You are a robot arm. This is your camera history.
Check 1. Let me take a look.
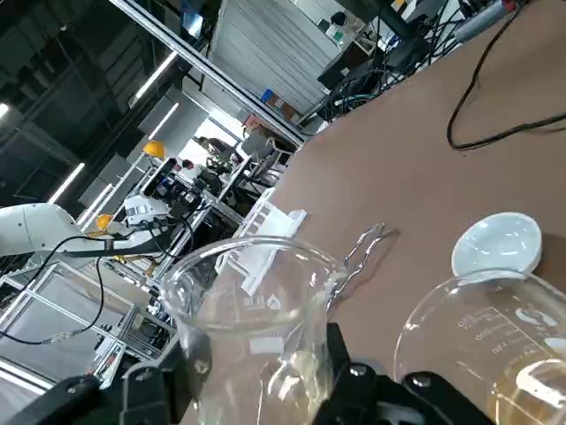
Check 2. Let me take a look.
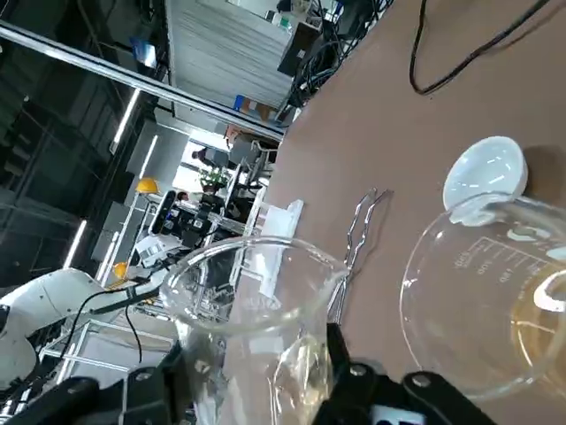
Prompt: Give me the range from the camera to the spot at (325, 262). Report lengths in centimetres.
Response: 13.8 cm

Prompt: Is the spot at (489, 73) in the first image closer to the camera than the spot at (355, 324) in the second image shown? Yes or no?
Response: no

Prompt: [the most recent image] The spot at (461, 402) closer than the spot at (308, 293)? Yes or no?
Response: yes

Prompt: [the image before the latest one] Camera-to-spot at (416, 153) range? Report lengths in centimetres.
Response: 50.3 cm

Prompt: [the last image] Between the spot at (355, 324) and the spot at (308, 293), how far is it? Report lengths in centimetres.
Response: 27.1 cm

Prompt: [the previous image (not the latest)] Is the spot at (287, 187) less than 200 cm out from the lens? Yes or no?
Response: yes

